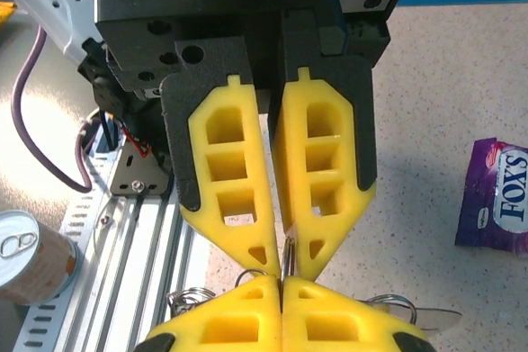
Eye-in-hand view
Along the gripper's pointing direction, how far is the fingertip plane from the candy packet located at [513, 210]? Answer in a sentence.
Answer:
Along where the gripper points, the separation between its tips and the candy packet located at [513, 210] is 219 millimetres.
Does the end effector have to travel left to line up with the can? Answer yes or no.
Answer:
Yes.
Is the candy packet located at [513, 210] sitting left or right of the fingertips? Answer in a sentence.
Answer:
The side of the gripper that the candy packet located at [513, 210] is on is the right.
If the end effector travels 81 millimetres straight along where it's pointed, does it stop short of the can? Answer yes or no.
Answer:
Yes.
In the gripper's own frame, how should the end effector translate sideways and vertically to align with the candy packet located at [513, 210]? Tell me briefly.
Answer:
Go 228 millimetres right and 119 millimetres down.
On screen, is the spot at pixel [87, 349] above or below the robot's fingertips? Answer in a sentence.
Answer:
The spot at pixel [87, 349] appears below the robot's fingertips in the picture.
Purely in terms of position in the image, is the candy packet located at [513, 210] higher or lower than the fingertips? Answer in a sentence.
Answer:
In the image, the candy packet located at [513, 210] appears higher than the fingertips.
